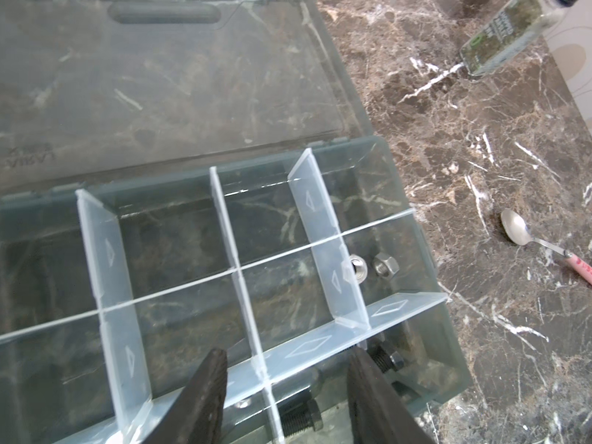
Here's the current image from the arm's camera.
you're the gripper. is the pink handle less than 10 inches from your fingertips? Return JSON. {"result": false}
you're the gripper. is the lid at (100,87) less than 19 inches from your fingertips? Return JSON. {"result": true}
